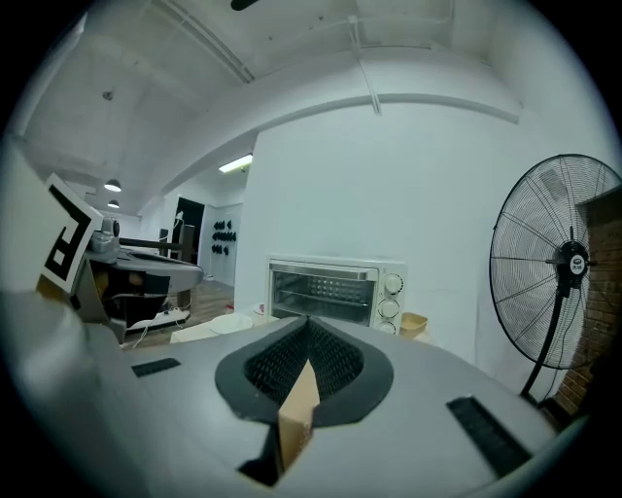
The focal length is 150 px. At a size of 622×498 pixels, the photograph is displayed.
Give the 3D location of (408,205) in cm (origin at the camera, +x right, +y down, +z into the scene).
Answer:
(48.7, -20.2, 63.8)

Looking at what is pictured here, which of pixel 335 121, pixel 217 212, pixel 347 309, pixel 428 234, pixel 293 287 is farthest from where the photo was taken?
pixel 217 212

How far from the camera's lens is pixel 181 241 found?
1.55 m

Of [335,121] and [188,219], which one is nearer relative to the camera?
[335,121]

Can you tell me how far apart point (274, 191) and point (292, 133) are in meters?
0.50

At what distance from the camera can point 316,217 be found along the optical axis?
0.82 metres

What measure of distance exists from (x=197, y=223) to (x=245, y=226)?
4.00 meters

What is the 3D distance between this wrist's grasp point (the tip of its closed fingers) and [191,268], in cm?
13.2

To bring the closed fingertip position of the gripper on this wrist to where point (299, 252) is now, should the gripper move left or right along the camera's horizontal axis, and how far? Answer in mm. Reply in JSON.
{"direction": "left", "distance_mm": 56}

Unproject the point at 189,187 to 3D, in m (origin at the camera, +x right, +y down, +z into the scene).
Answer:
(-3.344, -1.627, 3.193)

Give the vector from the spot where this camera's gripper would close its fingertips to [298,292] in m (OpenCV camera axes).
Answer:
(-0.032, 0.096, 0.358)

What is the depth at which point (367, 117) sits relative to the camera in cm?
74.7

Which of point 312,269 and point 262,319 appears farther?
point 262,319

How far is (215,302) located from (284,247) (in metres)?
2.41

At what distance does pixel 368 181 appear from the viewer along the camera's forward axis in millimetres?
724

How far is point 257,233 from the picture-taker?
985mm

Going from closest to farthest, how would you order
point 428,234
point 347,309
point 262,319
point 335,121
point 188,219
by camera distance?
point 347,309 → point 262,319 → point 428,234 → point 335,121 → point 188,219

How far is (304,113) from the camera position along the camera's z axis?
0.92 m

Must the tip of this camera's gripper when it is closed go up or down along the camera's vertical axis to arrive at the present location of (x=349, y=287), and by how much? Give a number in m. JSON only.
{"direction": "down", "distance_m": 0.061}

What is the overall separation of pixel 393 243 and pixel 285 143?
40.23 inches

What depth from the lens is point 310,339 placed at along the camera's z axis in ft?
0.33

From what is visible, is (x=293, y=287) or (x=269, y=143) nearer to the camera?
(x=293, y=287)

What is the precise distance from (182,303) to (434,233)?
264.6 centimetres

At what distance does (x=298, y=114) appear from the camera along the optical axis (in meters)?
0.94

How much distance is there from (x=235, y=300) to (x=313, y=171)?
3.516ft

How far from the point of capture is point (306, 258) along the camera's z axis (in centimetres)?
42.5

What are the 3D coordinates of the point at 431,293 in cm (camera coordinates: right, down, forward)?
(56.9, 22.2, 56.3)
